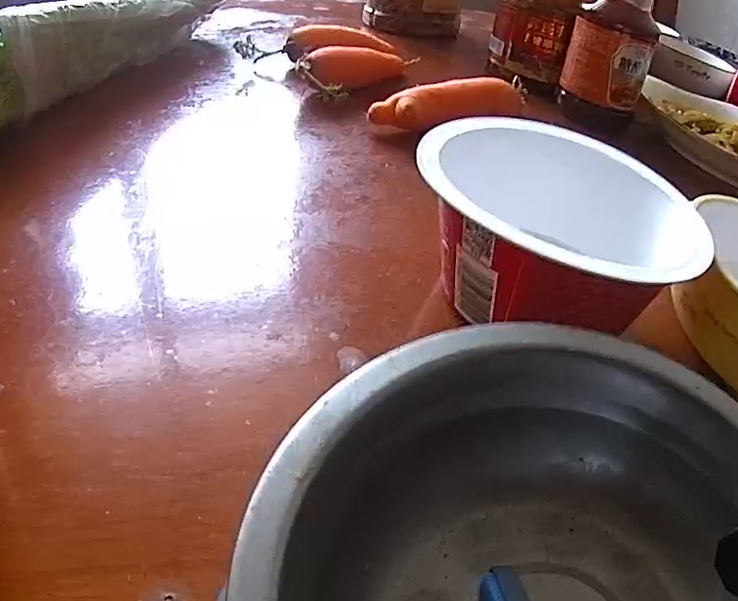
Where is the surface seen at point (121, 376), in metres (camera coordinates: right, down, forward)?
(-0.081, 0.022, 0.176)

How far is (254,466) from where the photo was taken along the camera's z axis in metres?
0.155

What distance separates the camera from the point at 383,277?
0.227 m

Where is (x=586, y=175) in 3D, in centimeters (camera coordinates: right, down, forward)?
(9.2, -5.7, 23.3)

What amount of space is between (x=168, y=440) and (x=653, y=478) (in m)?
0.139

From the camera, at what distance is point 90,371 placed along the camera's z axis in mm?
177

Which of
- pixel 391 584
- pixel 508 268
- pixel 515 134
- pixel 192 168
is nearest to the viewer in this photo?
pixel 391 584

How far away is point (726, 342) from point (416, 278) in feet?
0.401

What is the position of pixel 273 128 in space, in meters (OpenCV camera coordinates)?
(-0.055, -0.102, 0.328)

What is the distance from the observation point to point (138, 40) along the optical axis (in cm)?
39.0

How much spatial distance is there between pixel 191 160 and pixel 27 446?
18.3 centimetres

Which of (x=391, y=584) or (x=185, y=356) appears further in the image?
(x=185, y=356)

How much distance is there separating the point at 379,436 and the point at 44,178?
0.254m

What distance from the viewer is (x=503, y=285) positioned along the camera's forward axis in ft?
0.590

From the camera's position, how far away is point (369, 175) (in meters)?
0.292

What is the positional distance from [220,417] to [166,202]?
0.432 ft

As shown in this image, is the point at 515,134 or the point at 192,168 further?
the point at 192,168

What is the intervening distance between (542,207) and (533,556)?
0.516ft

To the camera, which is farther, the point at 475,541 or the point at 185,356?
the point at 185,356

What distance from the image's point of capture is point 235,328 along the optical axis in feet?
0.647

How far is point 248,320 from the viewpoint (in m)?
0.200

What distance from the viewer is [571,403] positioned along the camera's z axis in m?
0.142

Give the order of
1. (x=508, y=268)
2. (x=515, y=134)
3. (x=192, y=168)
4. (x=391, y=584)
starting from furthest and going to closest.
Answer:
(x=192, y=168), (x=515, y=134), (x=508, y=268), (x=391, y=584)
